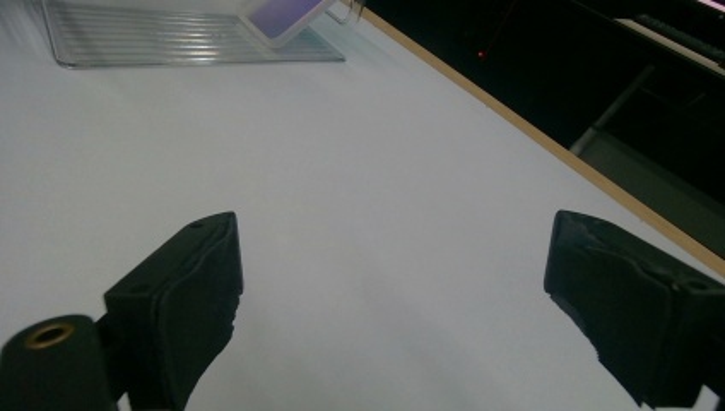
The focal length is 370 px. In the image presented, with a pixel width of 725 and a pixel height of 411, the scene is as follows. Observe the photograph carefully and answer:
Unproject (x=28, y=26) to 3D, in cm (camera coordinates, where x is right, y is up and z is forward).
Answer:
(-23.1, 12.4, 25.7)

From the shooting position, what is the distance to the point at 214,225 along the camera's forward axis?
8.6cm

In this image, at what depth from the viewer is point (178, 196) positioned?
7.81 inches

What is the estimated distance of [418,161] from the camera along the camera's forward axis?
0.303 metres

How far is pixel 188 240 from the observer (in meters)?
0.079

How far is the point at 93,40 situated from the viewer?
26.8 cm

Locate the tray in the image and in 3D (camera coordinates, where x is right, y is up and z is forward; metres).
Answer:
[171, 40], at (-0.158, 0.137, 0.306)

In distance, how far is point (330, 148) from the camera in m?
0.275

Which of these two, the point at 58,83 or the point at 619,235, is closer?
the point at 619,235

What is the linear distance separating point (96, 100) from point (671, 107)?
1.721 meters

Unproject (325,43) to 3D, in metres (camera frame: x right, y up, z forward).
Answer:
(-0.040, 0.178, 0.408)

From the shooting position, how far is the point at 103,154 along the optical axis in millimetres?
200

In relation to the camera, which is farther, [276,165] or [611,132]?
[611,132]

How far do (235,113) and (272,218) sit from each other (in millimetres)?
101

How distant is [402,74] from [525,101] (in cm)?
143.7

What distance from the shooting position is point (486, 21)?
5.824 feet

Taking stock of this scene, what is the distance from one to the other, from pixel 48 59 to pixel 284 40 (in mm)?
184

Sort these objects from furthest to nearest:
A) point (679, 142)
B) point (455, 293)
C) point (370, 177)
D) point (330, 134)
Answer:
point (679, 142) → point (330, 134) → point (370, 177) → point (455, 293)
